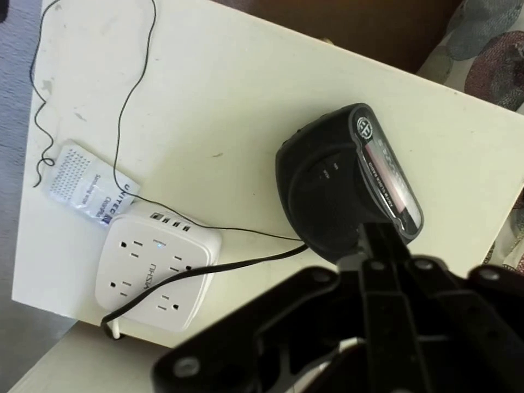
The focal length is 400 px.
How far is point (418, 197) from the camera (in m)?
0.38
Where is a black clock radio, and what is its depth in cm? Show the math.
Pixel: (343, 186)
Edge pixels: (287, 217), (398, 163)
Apparent size = sqrt((398 - 287)**2 + (217 - 163)**2) = 123 px
Real size ~ 10.9 cm
Distance = focal length * real size / apparent size = 400 * 10.9 / 123 = 35.4 cm
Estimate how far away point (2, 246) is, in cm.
118.3
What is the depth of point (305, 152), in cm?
32.7
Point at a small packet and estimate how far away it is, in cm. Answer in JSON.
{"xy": [83, 187], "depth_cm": 38.6}
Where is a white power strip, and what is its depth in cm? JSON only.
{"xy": [159, 246], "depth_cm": 36.2}
